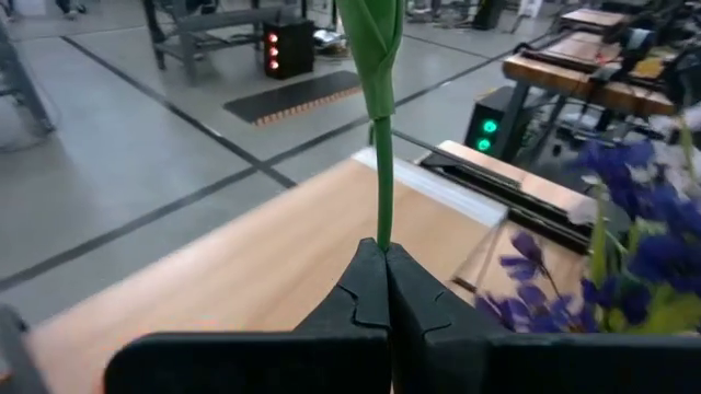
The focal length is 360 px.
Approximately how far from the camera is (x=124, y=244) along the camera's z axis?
161.5 centimetres

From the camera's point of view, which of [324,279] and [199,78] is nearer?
[324,279]

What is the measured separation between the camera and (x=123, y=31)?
3.98m

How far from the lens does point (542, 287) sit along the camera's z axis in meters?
0.51

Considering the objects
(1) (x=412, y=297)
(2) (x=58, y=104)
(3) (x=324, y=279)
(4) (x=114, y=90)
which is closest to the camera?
(1) (x=412, y=297)

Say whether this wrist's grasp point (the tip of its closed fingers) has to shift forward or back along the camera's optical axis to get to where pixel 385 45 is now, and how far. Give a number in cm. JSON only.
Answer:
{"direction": "back", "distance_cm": 3.1}

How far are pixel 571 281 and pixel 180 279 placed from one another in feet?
1.73

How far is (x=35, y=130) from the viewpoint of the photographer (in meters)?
2.28

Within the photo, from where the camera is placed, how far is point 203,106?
277.1cm

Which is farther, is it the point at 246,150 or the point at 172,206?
the point at 246,150

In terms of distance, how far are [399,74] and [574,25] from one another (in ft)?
6.45

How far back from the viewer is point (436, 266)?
327mm

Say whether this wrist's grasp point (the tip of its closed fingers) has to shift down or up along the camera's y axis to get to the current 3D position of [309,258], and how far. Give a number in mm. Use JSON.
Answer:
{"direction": "down", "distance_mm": 34}

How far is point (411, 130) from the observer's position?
2687 mm

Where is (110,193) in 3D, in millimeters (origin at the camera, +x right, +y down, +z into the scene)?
(-1304, -36, 1888)

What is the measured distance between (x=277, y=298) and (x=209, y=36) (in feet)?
11.77

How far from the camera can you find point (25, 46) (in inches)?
134.19

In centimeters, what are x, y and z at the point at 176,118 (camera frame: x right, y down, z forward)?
(-129.4, -59.8, 259.6)

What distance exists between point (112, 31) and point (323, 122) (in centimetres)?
304.7

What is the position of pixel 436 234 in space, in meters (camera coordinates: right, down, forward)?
(0.085, 0.035, 0.361)

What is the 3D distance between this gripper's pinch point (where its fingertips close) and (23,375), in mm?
227

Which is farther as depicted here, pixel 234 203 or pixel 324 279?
pixel 234 203

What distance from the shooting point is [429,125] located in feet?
9.13

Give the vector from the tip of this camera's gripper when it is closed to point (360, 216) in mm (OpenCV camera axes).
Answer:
(-2, -2, 267)

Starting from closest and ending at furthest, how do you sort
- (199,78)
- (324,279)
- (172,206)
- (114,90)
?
(324,279) < (172,206) < (114,90) < (199,78)

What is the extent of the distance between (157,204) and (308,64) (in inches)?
85.45

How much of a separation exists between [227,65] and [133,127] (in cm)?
137.3
